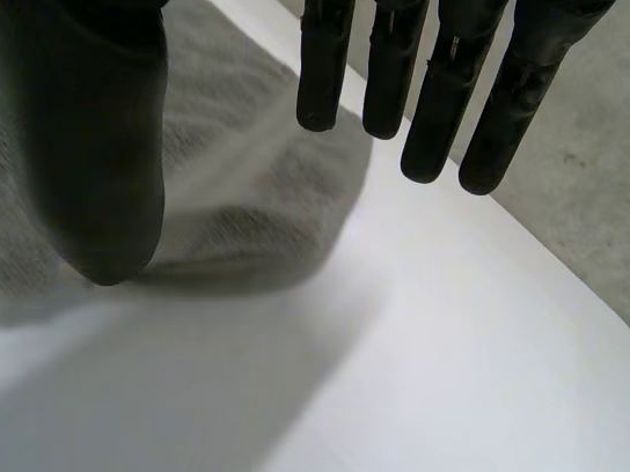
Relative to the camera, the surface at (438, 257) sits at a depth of 38 centimeters.
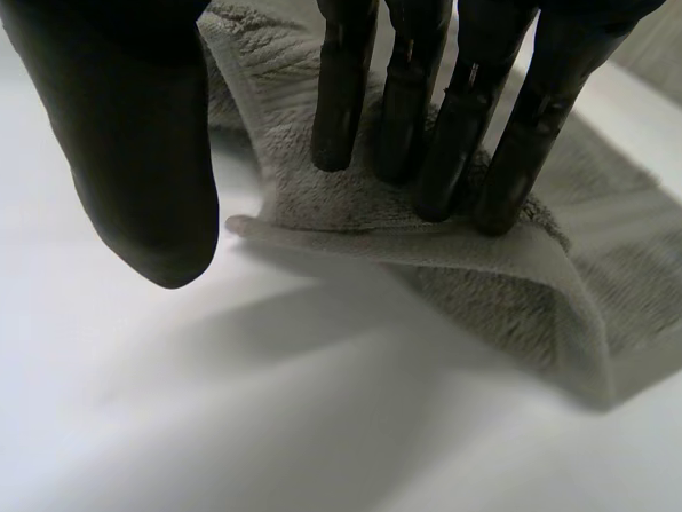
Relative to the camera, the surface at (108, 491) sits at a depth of 11 centimeters.
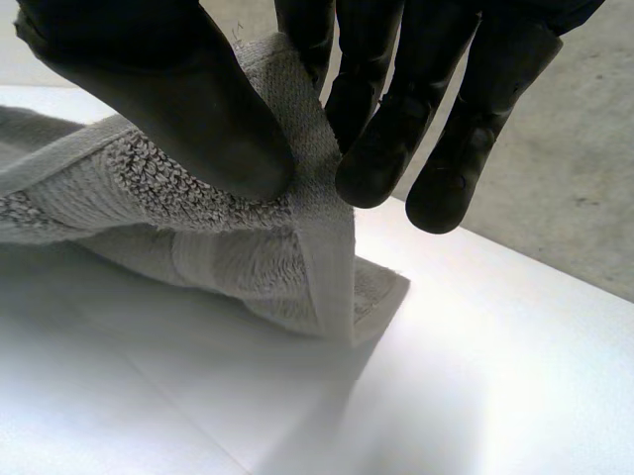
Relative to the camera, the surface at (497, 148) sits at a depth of 59 centimeters.
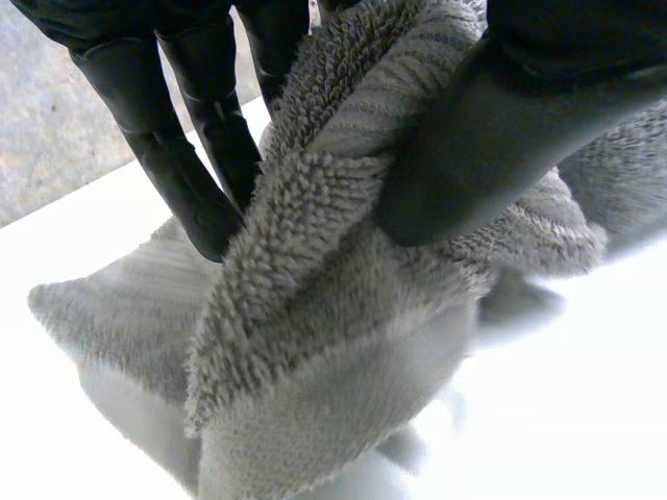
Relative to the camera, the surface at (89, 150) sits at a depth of 55 centimeters.
